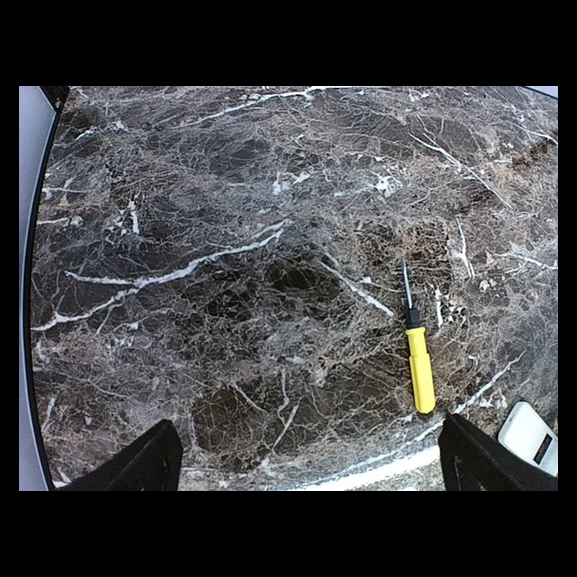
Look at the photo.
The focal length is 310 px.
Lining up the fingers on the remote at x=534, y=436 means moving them 258 millimetres right and 187 millimetres down.
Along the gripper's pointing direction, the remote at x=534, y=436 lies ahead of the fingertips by 98 millimetres.
